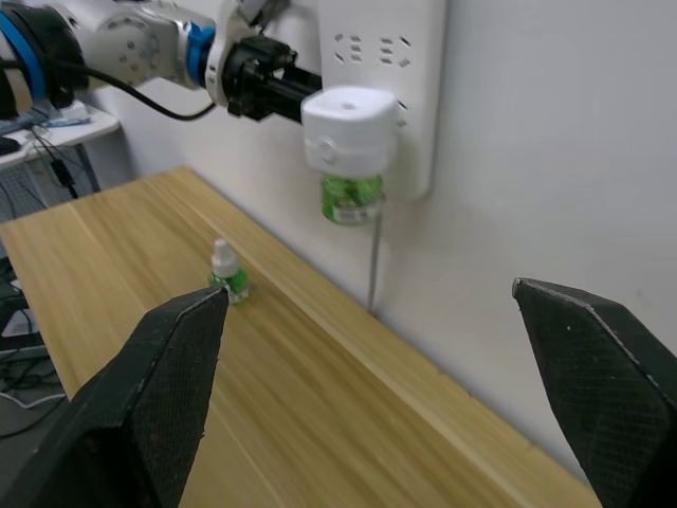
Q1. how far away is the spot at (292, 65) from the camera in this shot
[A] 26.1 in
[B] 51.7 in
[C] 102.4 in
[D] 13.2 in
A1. D

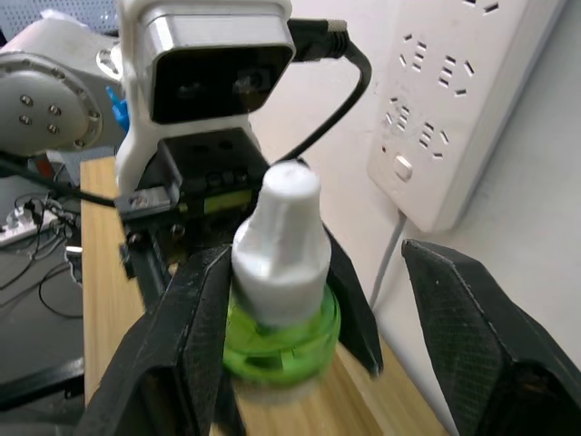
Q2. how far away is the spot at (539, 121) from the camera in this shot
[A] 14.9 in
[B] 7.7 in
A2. B

